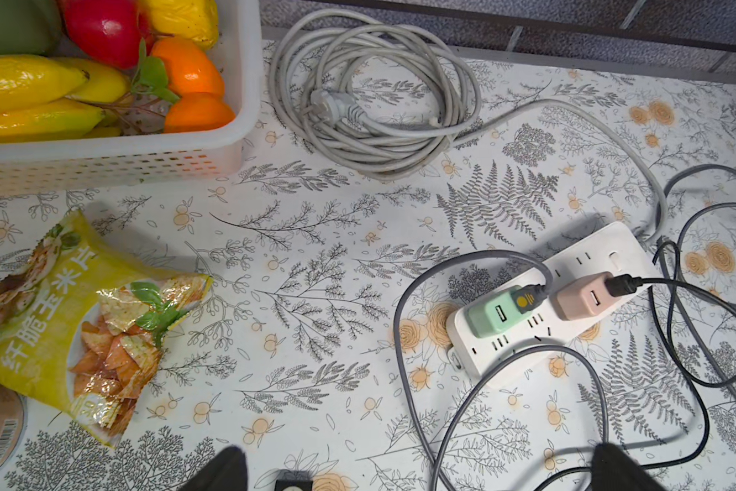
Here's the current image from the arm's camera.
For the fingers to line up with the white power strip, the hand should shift 20.5 cm right.
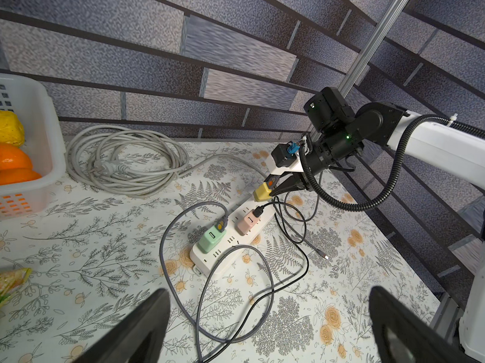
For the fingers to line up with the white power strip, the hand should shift 11.6 cm left.
